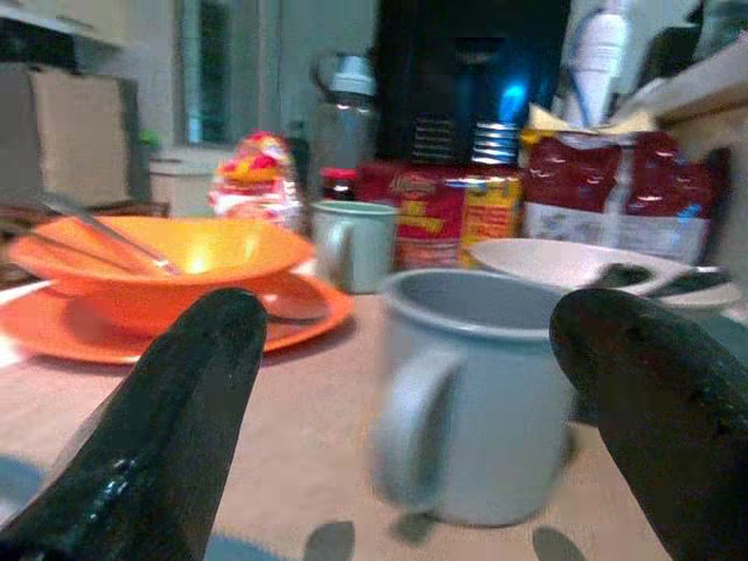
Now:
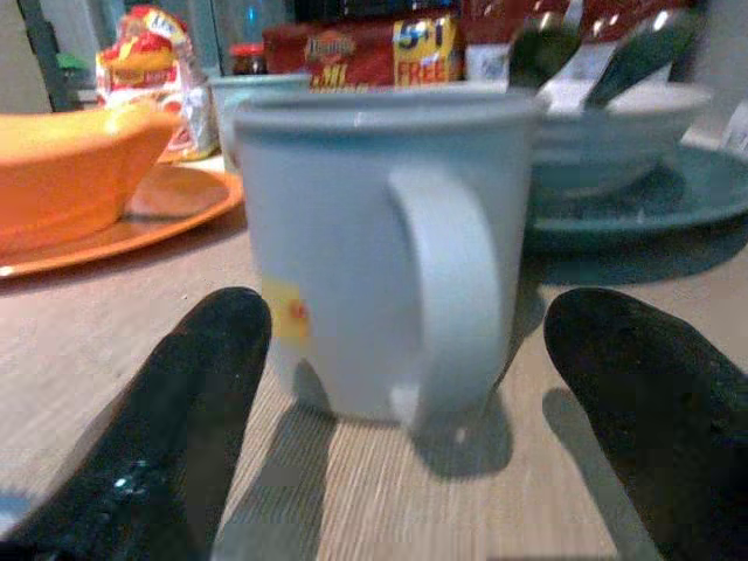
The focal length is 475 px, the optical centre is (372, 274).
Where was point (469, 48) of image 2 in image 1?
[529, 204]
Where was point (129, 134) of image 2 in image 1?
[286, 266]
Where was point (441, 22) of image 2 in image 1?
[507, 181]
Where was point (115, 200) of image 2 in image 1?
hidden
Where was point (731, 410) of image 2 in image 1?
on the gripper
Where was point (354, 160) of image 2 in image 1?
[518, 358]
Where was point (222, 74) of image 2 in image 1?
[311, 188]
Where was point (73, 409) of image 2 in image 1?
[266, 486]
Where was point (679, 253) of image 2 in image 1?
hidden
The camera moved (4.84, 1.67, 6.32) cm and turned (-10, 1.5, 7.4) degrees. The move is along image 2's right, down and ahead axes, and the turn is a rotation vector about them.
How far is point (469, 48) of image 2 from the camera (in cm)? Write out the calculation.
Match in image 1: (529, 204)
Lens distortion: small
Corrected for the turn = (529, 204) rotated by (10, -1.5, -7.4) degrees = (506, 97)
Parallax in y = 97 - 48 = 49 px
Pixels from centre = 97 - 274 = -177 px
Depth = (focal length × move down - pixels from centre × move ahead) / parallax = (475 × 1.67 - (-177) × 6.32) / 49 = (793.25 - (-1118.64)) / 49 = 1911.89 / 49 = 39.0 cm
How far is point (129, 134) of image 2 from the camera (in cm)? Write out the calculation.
Match in image 1: (286, 266)
Lens distortion: small
Corrected for the turn = (286, 266) rotated by (10, -1.5, -7.4) degrees = (266, 194)
Parallax in x = 266 - 129 = 137 px
Pixels from centre = 266 - 372 = -106 px
Depth = (focal length × move right - pixels from centre × move ahead) / parallax = (475 × 4.84 - (-106) × 6.32) / 137 = (2299 - (-669.92)) / 137 = 2968.92 / 137 = 21.7 cm
